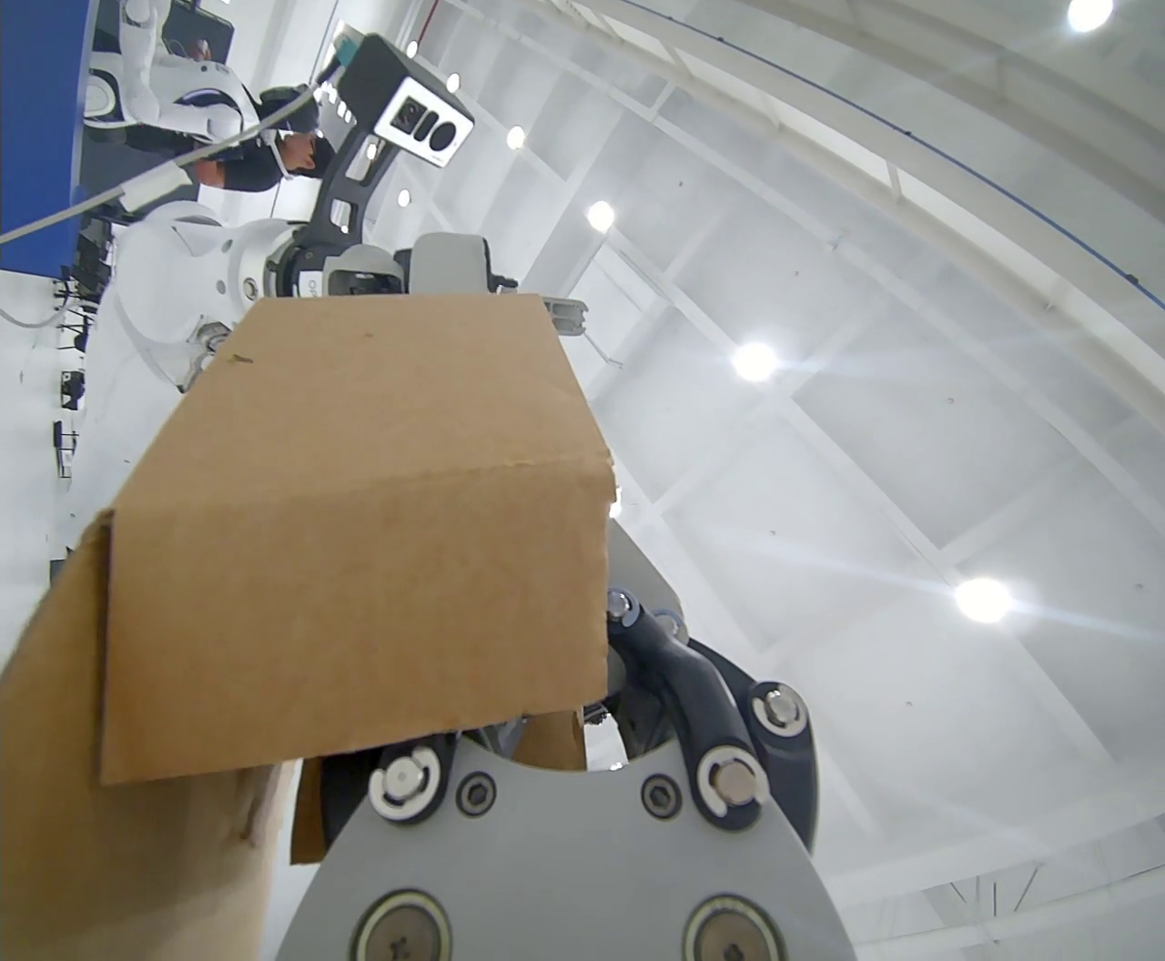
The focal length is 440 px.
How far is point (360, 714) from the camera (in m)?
0.064
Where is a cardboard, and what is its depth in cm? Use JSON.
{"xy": [361, 535], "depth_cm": 6.5}
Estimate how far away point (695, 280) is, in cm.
522.5
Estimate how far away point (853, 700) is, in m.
4.151
